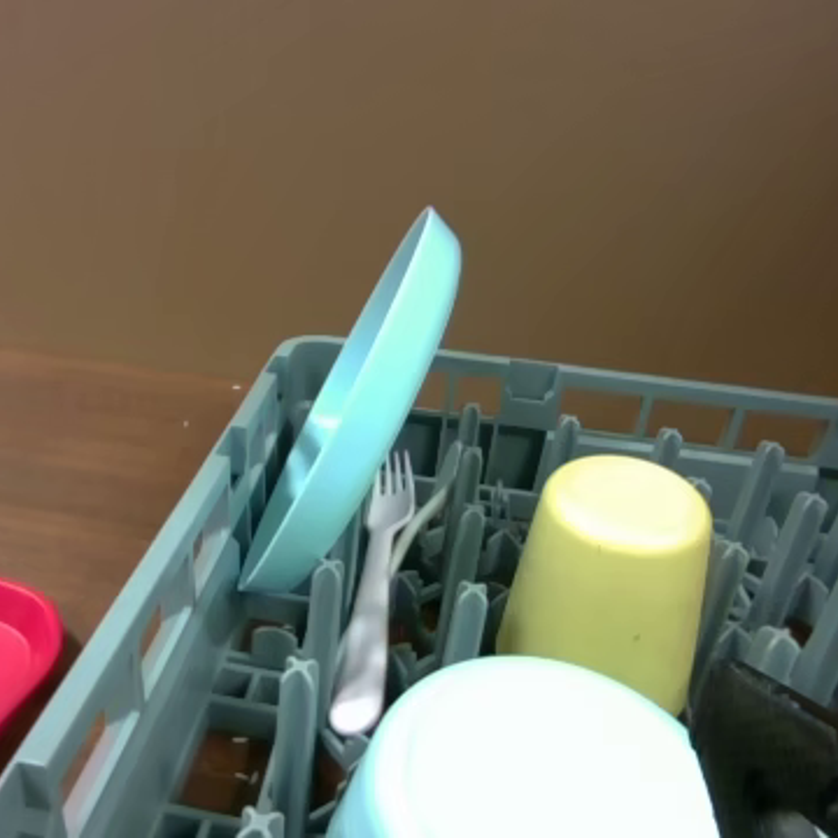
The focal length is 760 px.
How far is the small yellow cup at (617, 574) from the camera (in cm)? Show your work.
Real size ≈ 6.1 cm
Edges: (525, 545), (702, 601)
Size in the image = √((702 - 525)² + (601 - 545)²) = 186 px
Distance from the camera = focal length × real size / size in the image = 760 × 6.1 / 186 = 24.9 cm
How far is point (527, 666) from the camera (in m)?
0.225
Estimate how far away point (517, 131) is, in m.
0.526
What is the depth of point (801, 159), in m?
0.502
